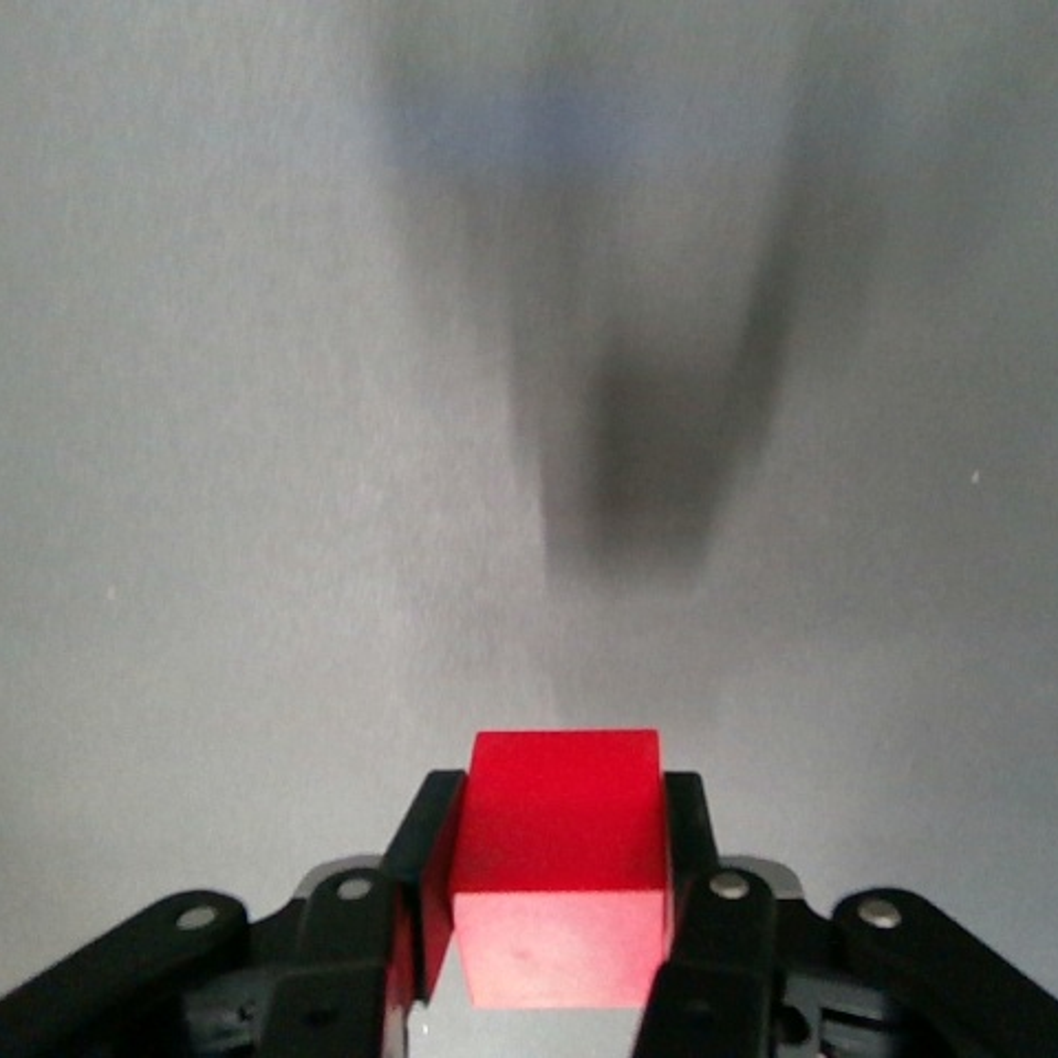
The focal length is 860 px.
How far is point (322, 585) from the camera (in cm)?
20.3
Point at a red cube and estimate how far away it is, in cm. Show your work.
Location: (558, 880)
Edges: (559, 732), (559, 1006)
Span in the image = 1006 - 732 = 274 px
Real span ≈ 4.5 cm
Depth = focal length · real span / span in the image = 860 · 4.5 / 274 = 14.1 cm
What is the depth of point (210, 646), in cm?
21.2
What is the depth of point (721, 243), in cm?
16.2
